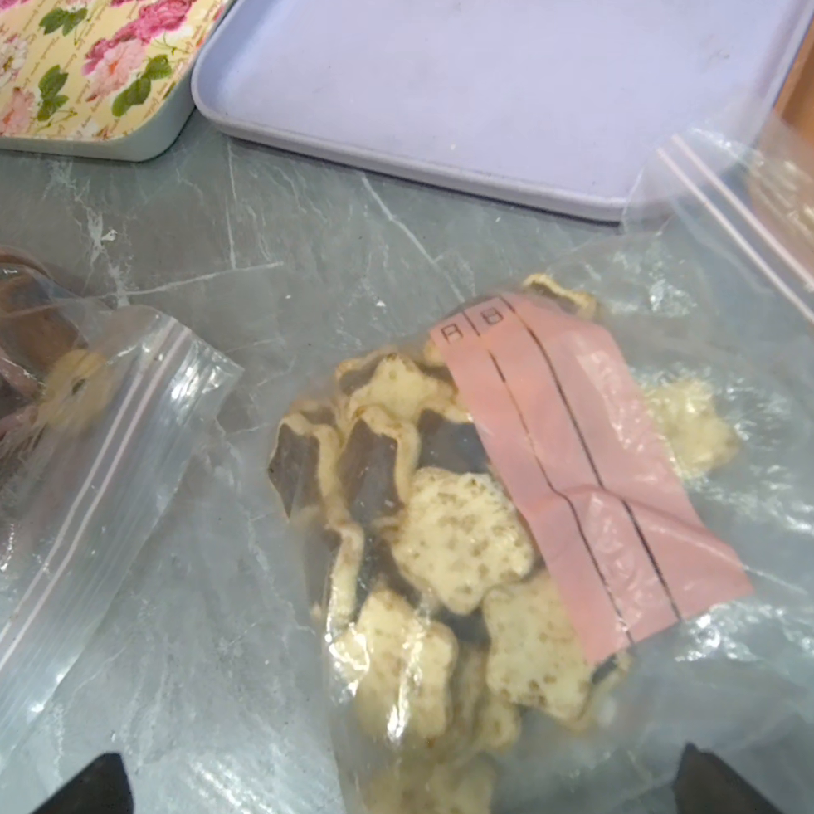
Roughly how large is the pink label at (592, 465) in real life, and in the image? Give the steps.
Physical span ≈ 8.3 cm
Opposite edges: (509, 295), (671, 625)
Apparent span = √((671 - 509)² + (625 - 295)²) = 368 px
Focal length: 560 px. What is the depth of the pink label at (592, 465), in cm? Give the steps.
Distance = focal length · physical span / apparent span = 560 · 8.3 / 368 = 12.6 cm
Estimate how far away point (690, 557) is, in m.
0.116
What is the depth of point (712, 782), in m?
0.086
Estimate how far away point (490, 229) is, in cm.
18.6
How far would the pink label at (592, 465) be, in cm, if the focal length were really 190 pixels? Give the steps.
Distance = focal length · physical span / apparent span = 190 · 8.3 / 368 = 4.3 cm
